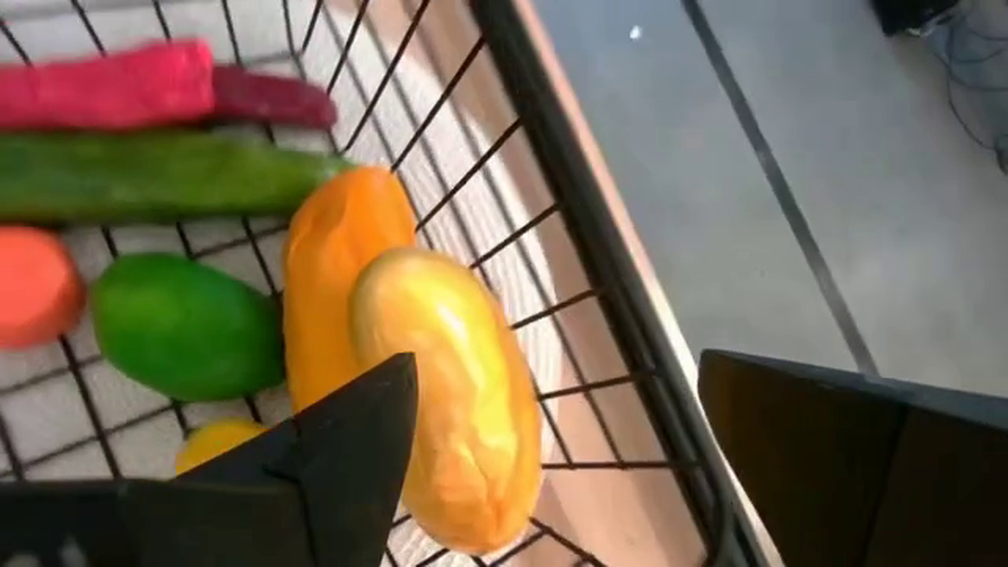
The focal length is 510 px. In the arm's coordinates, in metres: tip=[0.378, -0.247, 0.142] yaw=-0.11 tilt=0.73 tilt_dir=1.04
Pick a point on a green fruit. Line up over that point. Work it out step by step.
Green fruit: pixel (188, 328)
Where the gripper would land: (498, 390)
Gap right in the image ≈ -0.094 m
Gap up in the image ≈ 0.023 m
Image right, in the arm's axes = (cos(yaw), sin(yaw)) = (cos(-0.11), sin(-0.11)) = (0.994, -0.110)
Image up, in the arm's axes = (-sin(yaw), cos(yaw)) = (0.110, 0.994)
Move = gap right · image right + gap up · image up = -0.094 · (0.994, -0.110) + 0.023 · (0.110, 0.994) = (-0.091, 0.033) m
Goal = tip + move = (0.378, -0.247) + (-0.091, 0.033) = (0.287, -0.214) m
Length of the move = √((-0.091)² + 0.033²) = 0.097 m
Lined up before moving (within 0.02 m)? 0.097 ≥ 0.02, so no
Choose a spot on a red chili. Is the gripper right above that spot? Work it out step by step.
Red chili: pixel (109, 82)
Where the gripper would land: (498, 390)
Gap right in the image ≈ -0.127 m
Gap up in the image ≈ 0.102 m
Image right, in the arm's axes = (cos(yaw), sin(yaw)) = (cos(-0.11), sin(-0.11)) = (0.994, -0.110)
Image up, in the arm's axes = (-sin(yaw), cos(yaw)) = (0.110, 0.994)
Move = gap right · image right + gap up · image up = -0.127 · (0.994, -0.110) + 0.102 · (0.110, 0.994) = (-0.115, 0.115) m
Goal = tip + move = (0.378, -0.247) + (-0.115, 0.115) = (0.263, -0.132) m
Length of the move = √((-0.115)² + 0.115²) = 0.163 m
Lined up (within 0.02 m)? 0.163 ≥ 0.02, so no
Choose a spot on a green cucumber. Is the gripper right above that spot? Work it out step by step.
Green cucumber: pixel (158, 170)
Where the gripper would land: (498, 390)
Gap right in the image ≈ -0.115 m
Gap up in the image ≈ 0.082 m
Image right, in the arm's axes = (cos(yaw), sin(yaw)) = (cos(-0.11), sin(-0.11)) = (0.994, -0.110)
Image up, in the arm's axes = (-sin(yaw), cos(yaw)) = (0.110, 0.994)
Move = gap right · image right + gap up · image up = -0.115 · (0.994, -0.110) + 0.082 · (0.110, 0.994) = (-0.105, 0.094) m
Goal = tip + move = (0.378, -0.247) + (-0.105, 0.094) = (0.273, -0.153) m
Length of the move = √((-0.105)² + 0.094²) = 0.141 m
Lined up (within 0.02 m)? 0.141 ≥ 0.02, so no
